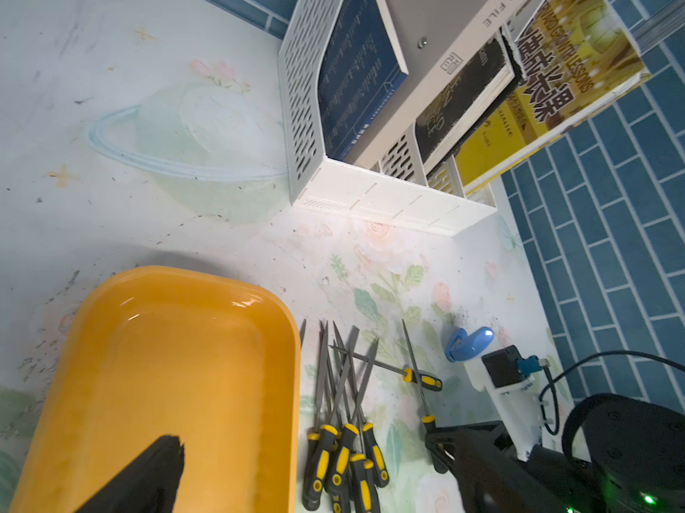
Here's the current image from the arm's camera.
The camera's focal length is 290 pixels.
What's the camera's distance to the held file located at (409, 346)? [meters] 0.412
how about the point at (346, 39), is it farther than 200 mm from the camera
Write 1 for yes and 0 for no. 1
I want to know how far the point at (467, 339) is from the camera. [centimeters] 43.6
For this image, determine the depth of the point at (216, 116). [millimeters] 373
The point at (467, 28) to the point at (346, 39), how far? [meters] 0.135
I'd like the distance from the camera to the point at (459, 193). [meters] 0.467
